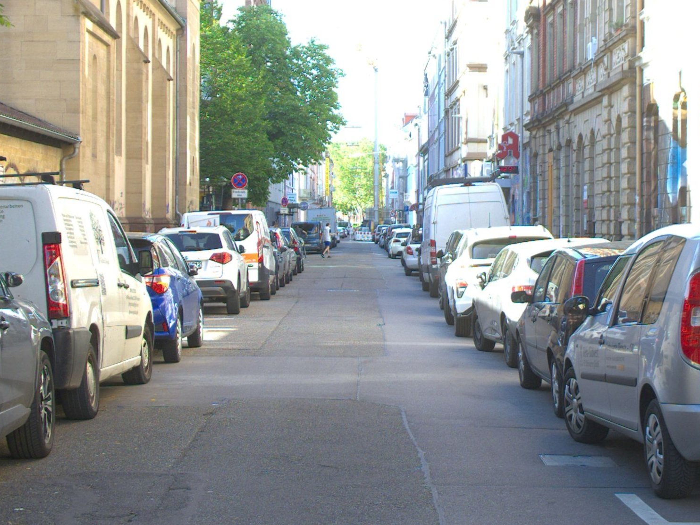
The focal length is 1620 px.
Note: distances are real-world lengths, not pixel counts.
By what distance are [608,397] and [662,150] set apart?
21.3 metres

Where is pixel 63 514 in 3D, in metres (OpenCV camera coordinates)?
(-1.57, 1.37, 8.91)

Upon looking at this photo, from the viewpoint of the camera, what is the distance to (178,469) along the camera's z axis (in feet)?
35.0

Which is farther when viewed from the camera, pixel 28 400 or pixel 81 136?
pixel 81 136

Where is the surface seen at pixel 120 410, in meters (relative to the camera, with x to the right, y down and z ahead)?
(-2.00, 1.28, 14.10)

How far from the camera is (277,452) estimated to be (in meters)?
11.5

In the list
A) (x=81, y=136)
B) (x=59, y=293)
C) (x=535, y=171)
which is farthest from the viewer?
(x=535, y=171)

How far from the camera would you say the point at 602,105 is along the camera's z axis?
3852 cm

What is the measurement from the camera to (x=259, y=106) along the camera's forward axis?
214 ft

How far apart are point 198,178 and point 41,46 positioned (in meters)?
23.2

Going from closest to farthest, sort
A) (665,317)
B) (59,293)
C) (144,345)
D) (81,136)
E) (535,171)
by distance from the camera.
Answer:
(665,317)
(59,293)
(144,345)
(81,136)
(535,171)

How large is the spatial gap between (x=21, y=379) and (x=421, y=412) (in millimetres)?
5502

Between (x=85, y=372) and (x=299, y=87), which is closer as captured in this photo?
(x=85, y=372)

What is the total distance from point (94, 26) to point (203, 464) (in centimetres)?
2746

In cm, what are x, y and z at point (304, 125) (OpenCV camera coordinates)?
(-216, -651, 7733)

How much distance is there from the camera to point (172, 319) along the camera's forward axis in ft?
59.5

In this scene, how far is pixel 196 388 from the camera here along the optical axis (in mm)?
16116

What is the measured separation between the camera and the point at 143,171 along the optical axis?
47968 mm

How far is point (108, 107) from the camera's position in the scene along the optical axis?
131 ft

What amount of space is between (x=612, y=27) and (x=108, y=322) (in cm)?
2764

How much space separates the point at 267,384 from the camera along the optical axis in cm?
1663

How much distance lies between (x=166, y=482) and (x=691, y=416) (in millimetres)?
3306

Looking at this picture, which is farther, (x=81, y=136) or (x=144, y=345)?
(x=81, y=136)
